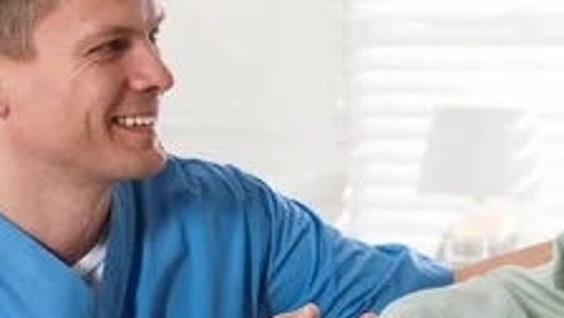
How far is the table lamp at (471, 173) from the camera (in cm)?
359.6
